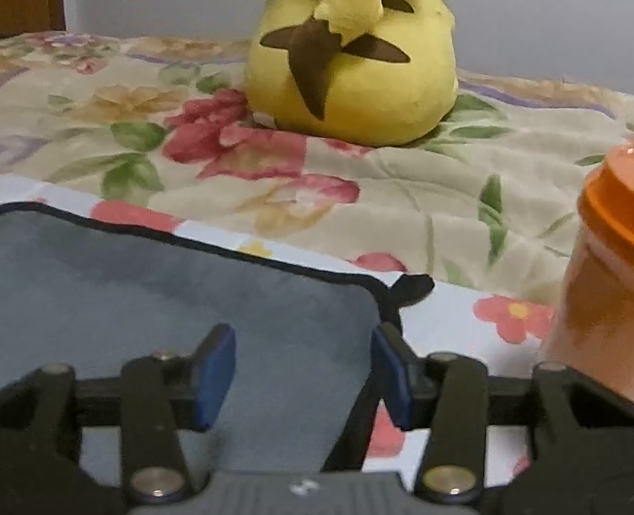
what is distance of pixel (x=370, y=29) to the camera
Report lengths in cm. About 43.7 cm from the camera.
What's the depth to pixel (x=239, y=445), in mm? That's 195 mm.
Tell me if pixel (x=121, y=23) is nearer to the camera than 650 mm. Nope.
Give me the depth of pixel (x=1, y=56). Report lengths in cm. Its depth is about 68.2 cm.
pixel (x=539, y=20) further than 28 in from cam Yep.
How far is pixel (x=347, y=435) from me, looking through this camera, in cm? It's 21.0 cm away.
